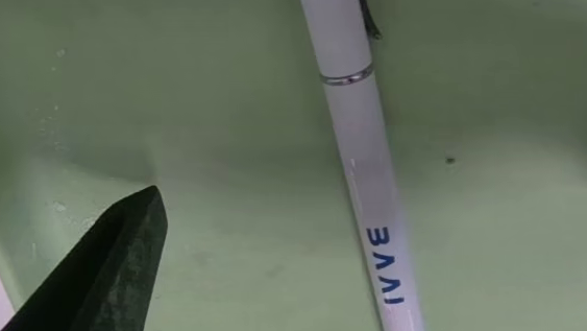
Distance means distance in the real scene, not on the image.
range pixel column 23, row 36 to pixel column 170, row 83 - 2.6 centimeters
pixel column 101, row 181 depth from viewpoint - 13.8 centimeters
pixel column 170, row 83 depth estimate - 12.6 centimeters
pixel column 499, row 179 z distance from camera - 13.0 centimeters
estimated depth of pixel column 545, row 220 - 13.4 centimeters
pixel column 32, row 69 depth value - 12.7 centimeters
